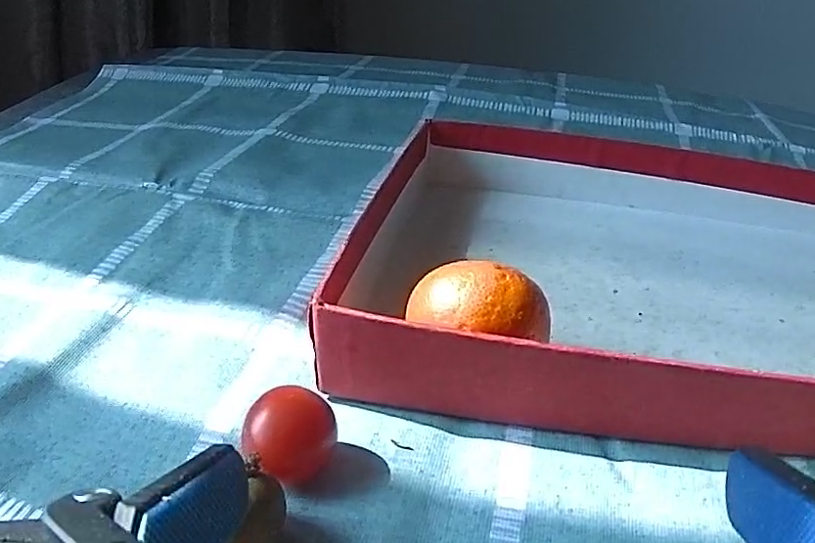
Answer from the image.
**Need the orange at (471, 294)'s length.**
4.0 cm.

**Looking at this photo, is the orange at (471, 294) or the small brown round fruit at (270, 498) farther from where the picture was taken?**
The orange.

